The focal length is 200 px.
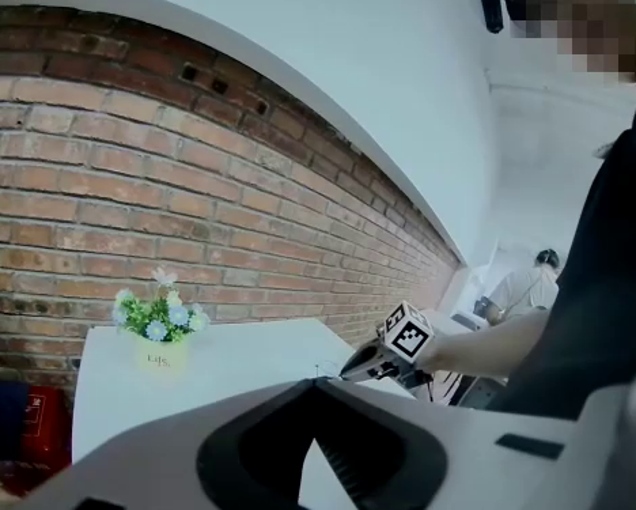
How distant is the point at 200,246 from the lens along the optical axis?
1.603 ft

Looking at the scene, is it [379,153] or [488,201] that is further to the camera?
[488,201]

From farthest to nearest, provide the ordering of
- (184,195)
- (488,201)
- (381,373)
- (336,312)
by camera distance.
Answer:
(488,201)
(336,312)
(184,195)
(381,373)

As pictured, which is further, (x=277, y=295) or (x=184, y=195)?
(x=277, y=295)

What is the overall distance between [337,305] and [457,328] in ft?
4.845

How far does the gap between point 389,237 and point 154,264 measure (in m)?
1.032

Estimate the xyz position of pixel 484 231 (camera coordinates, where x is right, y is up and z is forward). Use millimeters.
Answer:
(2287, 374, 2446)

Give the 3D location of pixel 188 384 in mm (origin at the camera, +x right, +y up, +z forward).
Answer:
(-271, -264, 330)

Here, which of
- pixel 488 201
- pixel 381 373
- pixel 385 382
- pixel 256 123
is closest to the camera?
pixel 381 373

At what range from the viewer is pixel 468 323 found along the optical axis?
2.103m

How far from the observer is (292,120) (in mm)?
543

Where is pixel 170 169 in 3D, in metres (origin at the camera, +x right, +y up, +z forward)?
(-0.326, 0.203, 0.391)

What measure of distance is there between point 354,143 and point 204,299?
26.71 inches

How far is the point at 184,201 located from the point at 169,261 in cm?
15.3

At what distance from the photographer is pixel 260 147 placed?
0.513m

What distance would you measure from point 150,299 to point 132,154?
1.152 ft

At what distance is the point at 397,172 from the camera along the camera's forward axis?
2.435 feet

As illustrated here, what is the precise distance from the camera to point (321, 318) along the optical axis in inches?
36.46

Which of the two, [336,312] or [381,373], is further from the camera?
[336,312]

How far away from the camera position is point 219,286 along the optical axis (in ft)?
1.817

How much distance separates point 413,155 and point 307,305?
73.2 centimetres

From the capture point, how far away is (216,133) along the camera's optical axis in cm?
43.2

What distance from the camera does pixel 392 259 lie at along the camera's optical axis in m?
1.189
